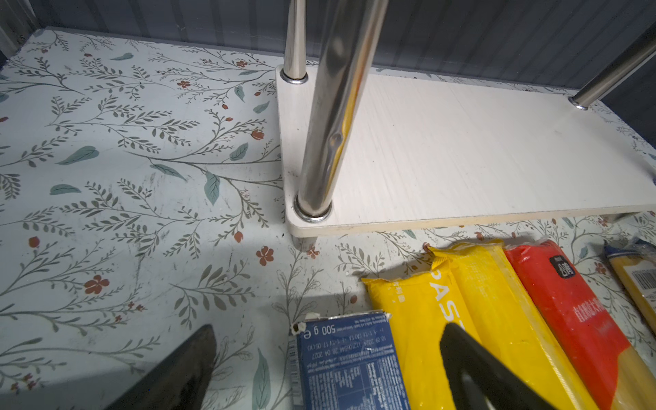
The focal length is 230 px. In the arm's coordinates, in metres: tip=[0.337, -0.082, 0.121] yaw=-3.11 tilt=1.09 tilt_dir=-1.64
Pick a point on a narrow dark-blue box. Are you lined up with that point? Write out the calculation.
Narrow dark-blue box: pixel (342, 351)
Where the gripper would land if it went straight down: (307, 350)
Error right in the image ≈ 0.024 m
Error up in the image ≈ -0.001 m
Image right, in the arm's axes = (cos(yaw), sin(yaw)) = (cos(-3.11), sin(-3.11)) = (-1.000, -0.032)
Image up, in the arm's axes = (-sin(yaw), cos(yaw)) = (0.032, -1.000)
Move = error right · image right + error up · image up = 0.024 · (-1.000, -0.032) + (-0.001) · (0.032, -1.000) = (-0.024, 0.000) m
New position = tip + move = (0.337, -0.082) + (-0.024, 0.000) = (0.313, -0.082) m
Distance to move = √((-0.024)² + 0.000²) = 0.024 m
Lined up (within 0.02 m)? 0.024 ≥ 0.02, so no
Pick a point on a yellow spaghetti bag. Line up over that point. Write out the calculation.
Yellow spaghetti bag: pixel (422, 299)
Where the gripper would land if it went straight down: (307, 350)
Error right in the image ≈ 0.096 m
Error up in the image ≈ 0.036 m
Image right, in the arm's axes = (cos(yaw), sin(yaw)) = (cos(-3.11), sin(-3.11)) = (-1.000, -0.032)
Image up, in the arm's axes = (-sin(yaw), cos(yaw)) = (0.032, -1.000)
Move = error right · image right + error up · image up = 0.096 · (-1.000, -0.032) + 0.036 · (0.032, -1.000) = (-0.095, -0.039) m
New position = tip + move = (0.337, -0.082) + (-0.095, -0.039) = (0.242, -0.121) m
Distance to move = √((-0.095)² + (-0.039)²) = 0.103 m
Lined up before moving (within 0.02 m)? 0.103 ≥ 0.02, so no
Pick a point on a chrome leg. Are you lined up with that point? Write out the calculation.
Chrome leg: pixel (352, 40)
Where the gripper would land if it went straight down: (307, 350)
Error right in the image ≈ -0.006 m, after correcting for the viewing angle (in raw pixels, the point is right of the landing spot)
Error up in the image ≈ 0.074 m
Image right, in the arm's axes = (cos(yaw), sin(yaw)) = (cos(-3.11), sin(-3.11)) = (-1.000, -0.032)
Image up, in the arm's axes = (-sin(yaw), cos(yaw)) = (0.032, -1.000)
Move = error right · image right + error up · image up = -0.006 · (-1.000, -0.032) + 0.074 · (0.032, -1.000) = (0.008, -0.074) m
New position = tip + move = (0.337, -0.082) + (0.008, -0.074) = (0.345, -0.156) m
Distance to move = √(0.008² + (-0.074)²) = 0.074 m
Lined up (within 0.02 m)? 0.074 ≥ 0.02, so no
